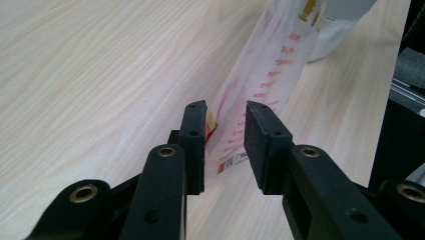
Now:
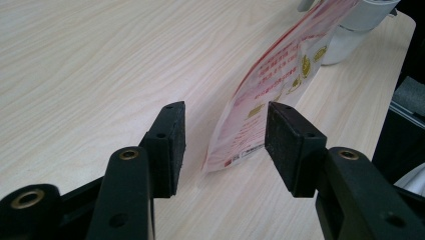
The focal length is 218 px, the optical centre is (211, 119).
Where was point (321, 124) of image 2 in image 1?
[309, 138]
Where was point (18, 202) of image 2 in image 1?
on the gripper
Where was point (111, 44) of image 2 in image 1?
[52, 67]
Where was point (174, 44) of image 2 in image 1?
[130, 57]
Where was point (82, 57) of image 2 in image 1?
[15, 88]
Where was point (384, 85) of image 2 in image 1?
[380, 78]
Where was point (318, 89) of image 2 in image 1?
[303, 93]
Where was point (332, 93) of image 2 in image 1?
[320, 96]
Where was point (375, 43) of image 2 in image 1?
[366, 26]
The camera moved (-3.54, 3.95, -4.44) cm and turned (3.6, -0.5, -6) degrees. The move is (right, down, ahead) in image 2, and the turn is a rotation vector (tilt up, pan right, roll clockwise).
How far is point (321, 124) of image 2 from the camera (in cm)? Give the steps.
Match in image 1: (309, 138)
Lens distortion: small
Corrected for the turn = (309, 138) rotated by (-3.6, 0.5, 6) degrees = (309, 162)
Parallax in y = 162 − 124 = 38 px
Pixels from centre = 162 − 119 = 43 px
Depth = (focal length × move down − pixels from centre × move ahead) ÷ parallax = (218 × 3.95 − 43 × (-4.44)) ÷ 38 = (861.1 − (-190.92)) ÷ 38 = 1052.02 ÷ 38 = 27.7 cm
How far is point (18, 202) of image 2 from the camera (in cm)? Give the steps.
Match in image 1: it moves with the camera, so can't triangulate
Depth by eye ≈ 5.6 cm
